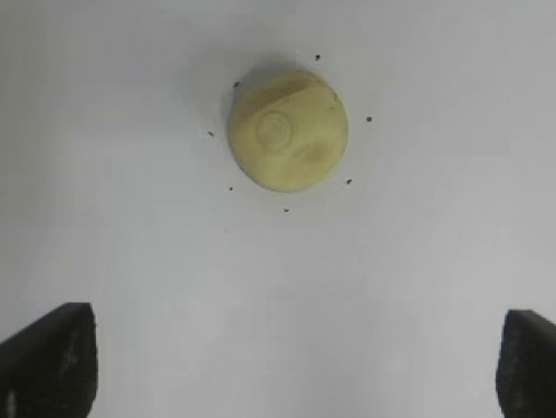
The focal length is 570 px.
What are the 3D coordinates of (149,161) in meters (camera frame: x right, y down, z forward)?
(-0.071, -0.026, 0.320)

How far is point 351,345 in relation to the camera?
320 millimetres

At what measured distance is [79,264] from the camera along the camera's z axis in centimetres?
33.2

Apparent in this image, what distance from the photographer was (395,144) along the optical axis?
11.92 inches

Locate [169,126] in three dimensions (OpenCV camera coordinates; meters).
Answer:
(-0.060, -0.045, 0.316)

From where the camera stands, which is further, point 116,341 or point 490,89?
point 116,341

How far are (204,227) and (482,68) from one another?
17.1cm

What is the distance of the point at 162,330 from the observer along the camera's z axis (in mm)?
331

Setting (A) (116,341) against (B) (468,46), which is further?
(A) (116,341)

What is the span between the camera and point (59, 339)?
0.105 metres

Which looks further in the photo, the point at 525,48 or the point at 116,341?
the point at 116,341

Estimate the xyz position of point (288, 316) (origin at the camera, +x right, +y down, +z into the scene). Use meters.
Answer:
(0.006, 0.060, 0.322)

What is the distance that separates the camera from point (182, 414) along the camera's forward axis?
0.336 meters

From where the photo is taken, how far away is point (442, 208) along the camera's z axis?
0.999ft

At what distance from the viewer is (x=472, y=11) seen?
0.291m

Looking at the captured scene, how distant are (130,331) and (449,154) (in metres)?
0.204

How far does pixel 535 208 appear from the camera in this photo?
299 millimetres

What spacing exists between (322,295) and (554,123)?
0.500ft

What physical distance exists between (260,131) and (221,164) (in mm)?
49

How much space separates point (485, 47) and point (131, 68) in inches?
7.41

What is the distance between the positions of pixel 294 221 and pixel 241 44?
100 millimetres
